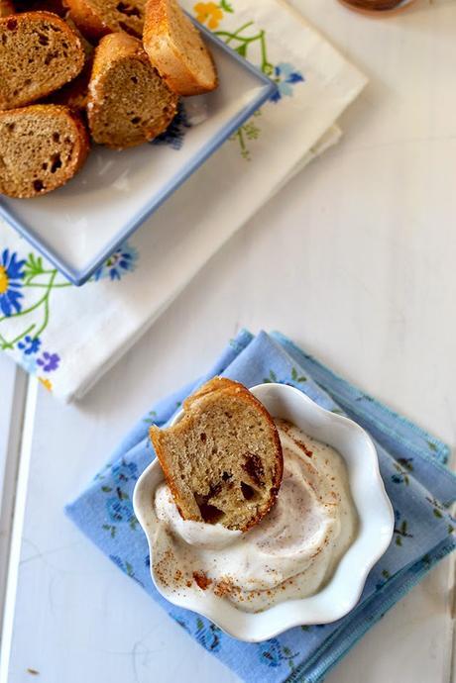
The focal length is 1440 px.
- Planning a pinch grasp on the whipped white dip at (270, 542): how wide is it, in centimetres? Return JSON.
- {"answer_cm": 8.8}
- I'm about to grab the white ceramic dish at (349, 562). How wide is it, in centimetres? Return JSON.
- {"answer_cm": 10.3}
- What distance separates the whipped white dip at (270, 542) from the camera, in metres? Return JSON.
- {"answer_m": 0.599}
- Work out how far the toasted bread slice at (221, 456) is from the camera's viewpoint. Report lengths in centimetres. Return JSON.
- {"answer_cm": 60.0}
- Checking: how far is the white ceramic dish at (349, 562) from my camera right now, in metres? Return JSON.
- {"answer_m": 0.602}
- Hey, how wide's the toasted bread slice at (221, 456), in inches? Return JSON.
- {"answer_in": 2.0}
